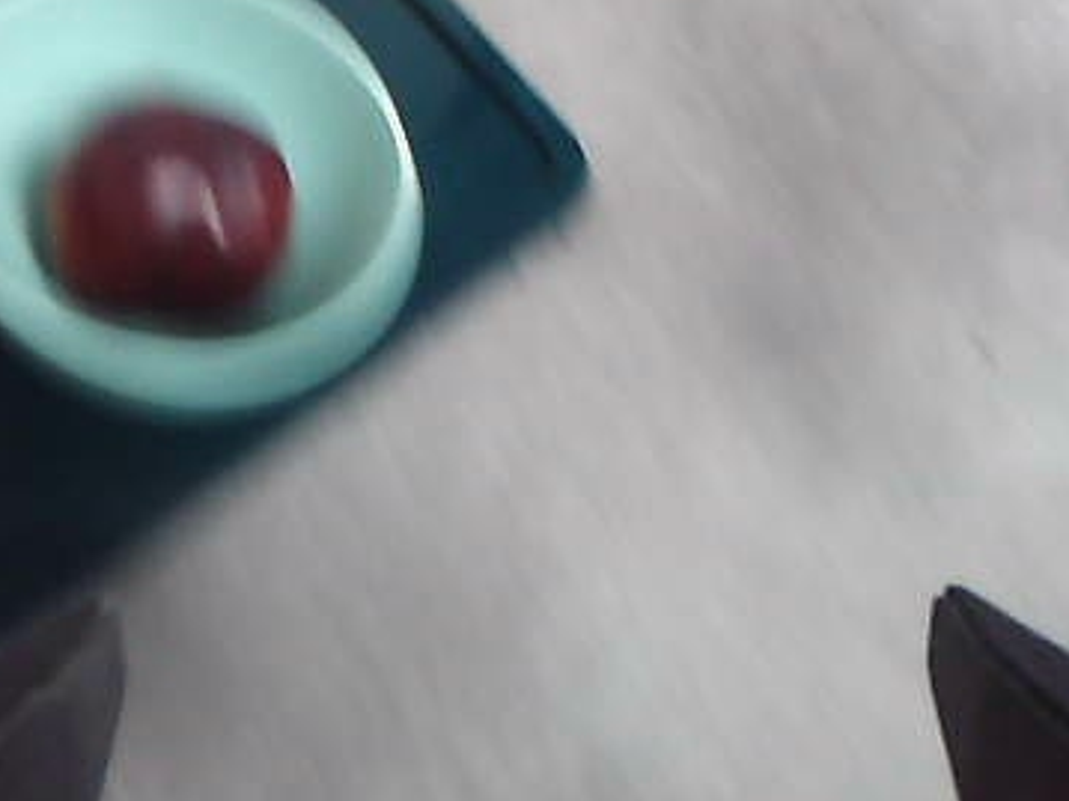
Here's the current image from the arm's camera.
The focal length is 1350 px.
Can you estimate how wide the dark maroon plum near column 168, row 209 actually is?
Options: 0.06 meters | 0.04 meters | 0.02 meters | 0.10 meters
0.06 meters
Please compute the straight-line distance between the dark maroon plum near column 168, row 209 and the teal bowl near column 81, row 25.
Options: 0.06 meters | 0.29 meters | 0.13 meters
0.06 meters
How far back from the lens is the dark maroon plum near column 168, row 209?
Options: 0.35 meters | 0.21 meters | 0.13 meters
0.35 meters
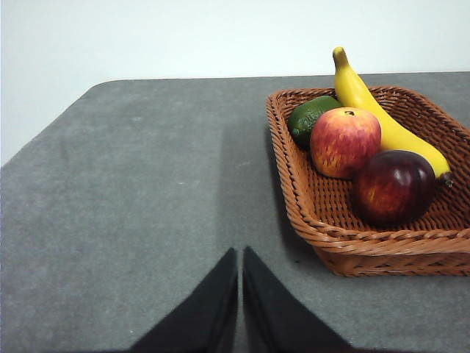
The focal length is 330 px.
Can you estimate how wide the apple near column 345, row 137 actually is?
Options: 0.07 meters | 0.02 meters | 0.03 meters | 0.04 meters
0.07 meters
Please compute the straight-line distance between the apple near column 345, row 137 and the green fruit near column 304, row 117.
Options: 0.04 meters | 0.02 meters | 0.08 meters
0.08 meters
How far back from the lens is the green fruit?
Options: 0.14 meters | 0.23 meters | 0.08 meters | 0.39 meters
0.39 meters
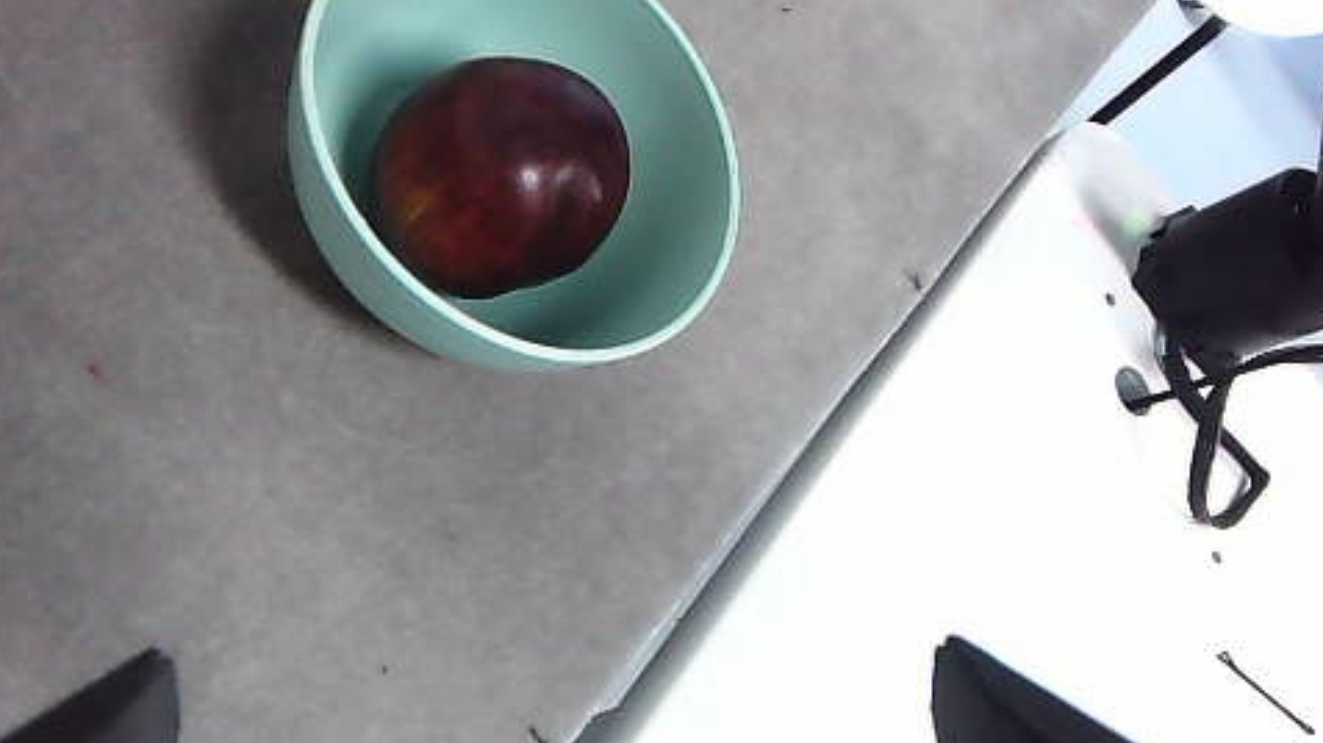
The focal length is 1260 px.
How far back from the lens is the apple?
Options: 0.14 meters | 0.29 meters
0.29 meters
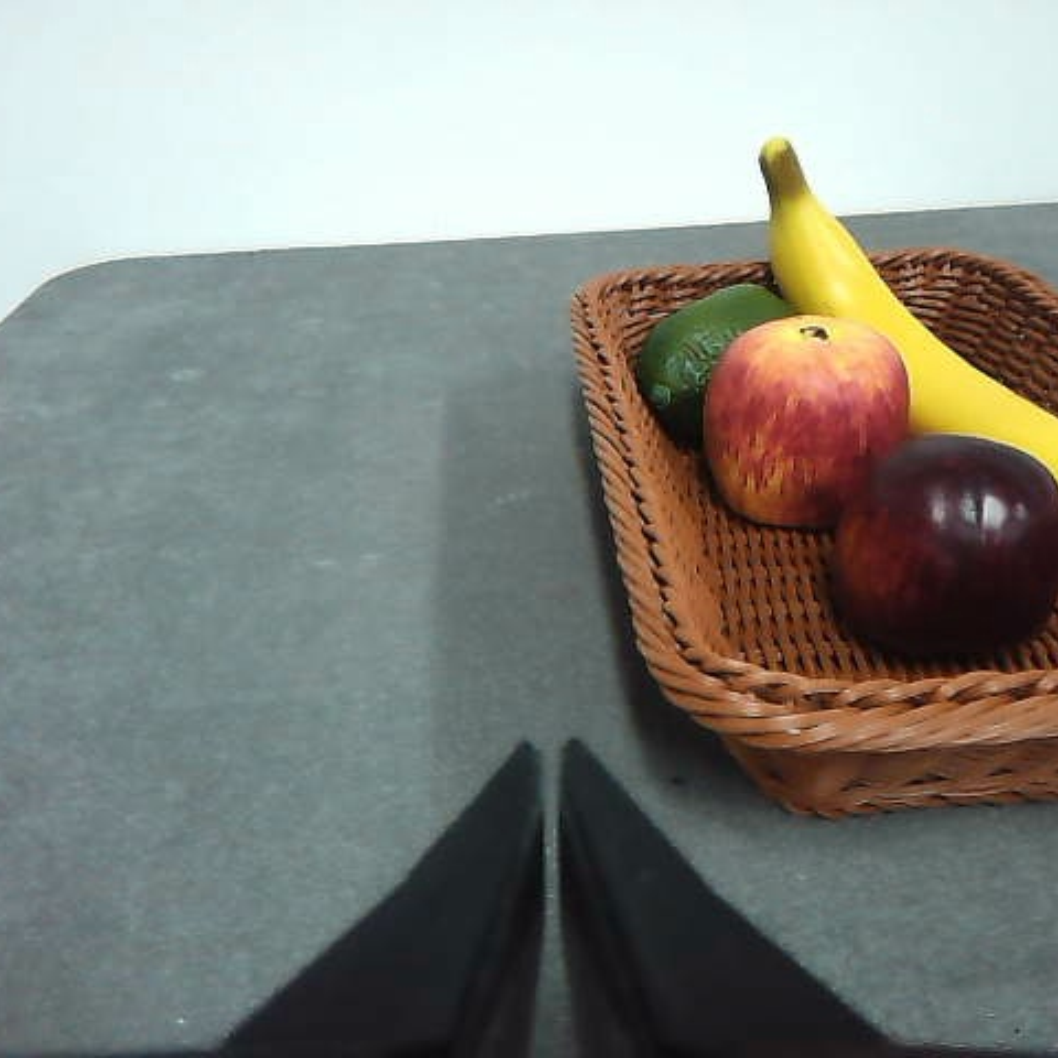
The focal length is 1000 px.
How far back from the lens is the green fruit?
Options: 0.17 meters | 0.39 meters | 0.11 meters | 0.25 meters
0.39 meters
